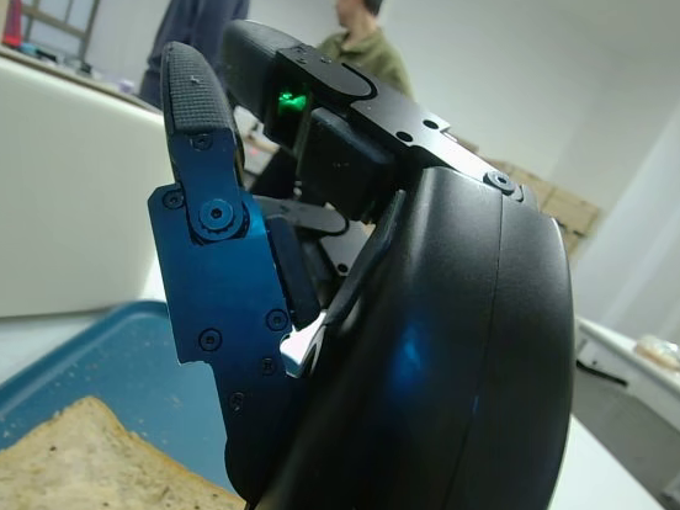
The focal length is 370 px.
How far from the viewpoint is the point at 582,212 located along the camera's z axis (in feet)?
9.941

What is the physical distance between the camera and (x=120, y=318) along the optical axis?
281 mm

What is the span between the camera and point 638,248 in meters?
3.051

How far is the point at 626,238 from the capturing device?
118.59 inches

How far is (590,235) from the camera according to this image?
3087 mm

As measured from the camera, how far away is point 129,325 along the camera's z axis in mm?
287
